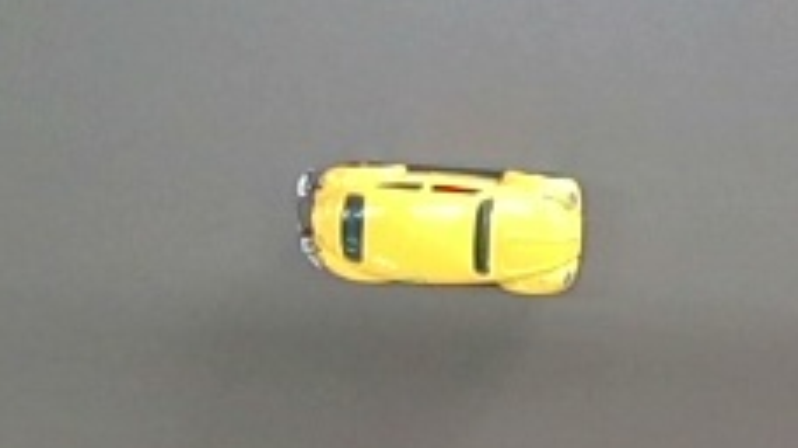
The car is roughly 0.043m across.
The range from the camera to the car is 0.518m.
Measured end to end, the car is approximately 0.109m.
